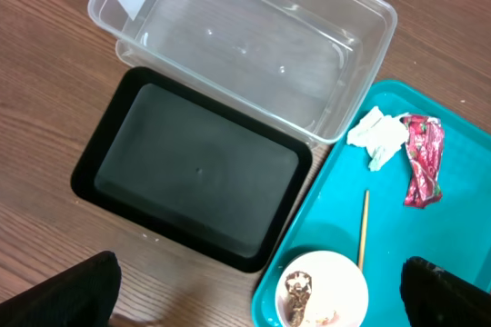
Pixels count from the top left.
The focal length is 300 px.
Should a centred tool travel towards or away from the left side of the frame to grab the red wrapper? away from
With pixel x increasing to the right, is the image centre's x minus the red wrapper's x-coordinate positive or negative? negative
